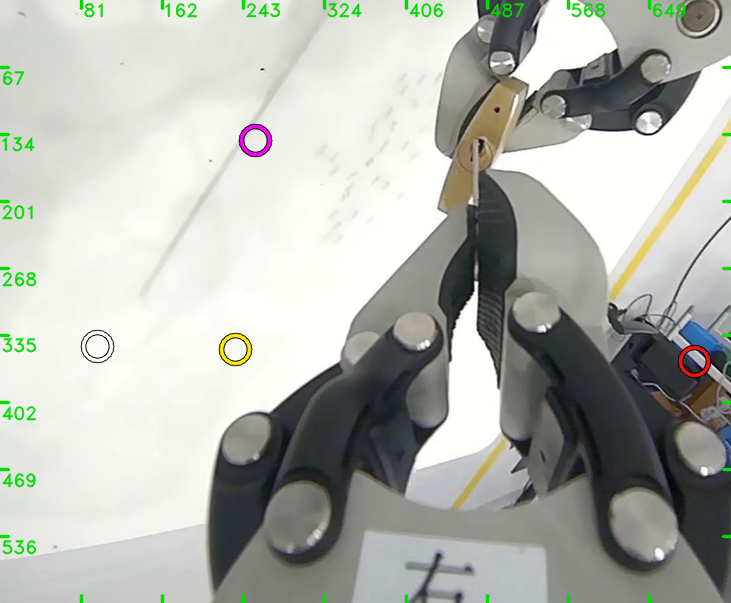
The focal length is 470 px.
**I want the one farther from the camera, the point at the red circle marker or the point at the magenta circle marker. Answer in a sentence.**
My answer is the point at the red circle marker.

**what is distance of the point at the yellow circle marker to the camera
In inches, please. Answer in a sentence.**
The camera is 15.5 inches from the point at the yellow circle marker.

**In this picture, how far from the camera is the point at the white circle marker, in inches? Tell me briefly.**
About 13.8 inches from the camera.

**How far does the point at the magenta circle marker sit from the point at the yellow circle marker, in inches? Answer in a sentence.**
That's roughly 7.0 inches.

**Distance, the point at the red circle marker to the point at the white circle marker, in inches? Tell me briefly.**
Straight line: 129.8 inches.

